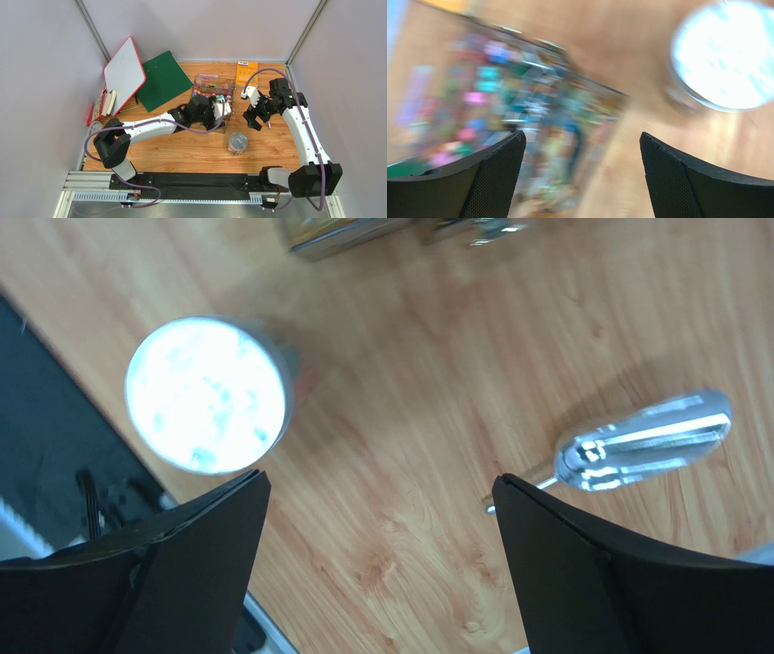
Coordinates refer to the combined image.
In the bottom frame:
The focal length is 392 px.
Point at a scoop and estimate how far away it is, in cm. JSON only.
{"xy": [645, 440], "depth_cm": 29.9}
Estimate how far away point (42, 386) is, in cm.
29.7
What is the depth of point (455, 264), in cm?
28.3
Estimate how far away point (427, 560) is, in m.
0.36
